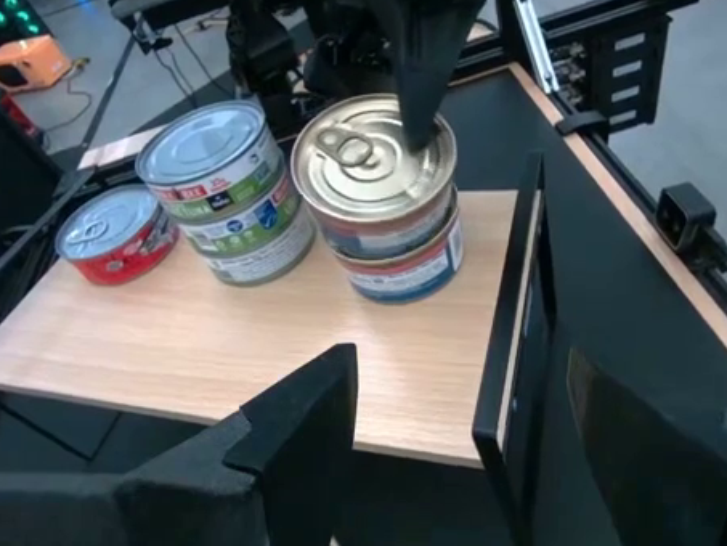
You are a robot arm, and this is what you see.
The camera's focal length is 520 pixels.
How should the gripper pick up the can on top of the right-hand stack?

Grip it gently around its sides and lift it straight up, keeping clear of the pull tab.

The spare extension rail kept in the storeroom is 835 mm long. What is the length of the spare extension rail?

The spare extension rail is 835 mm long.

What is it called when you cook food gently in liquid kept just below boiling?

Simmering

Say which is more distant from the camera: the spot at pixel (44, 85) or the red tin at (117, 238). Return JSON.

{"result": "spot at pixel (44, 85)"}

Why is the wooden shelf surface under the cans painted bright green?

It isn't green; the surface under the cans is a light wood colour.

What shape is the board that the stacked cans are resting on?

Flat and four-sided

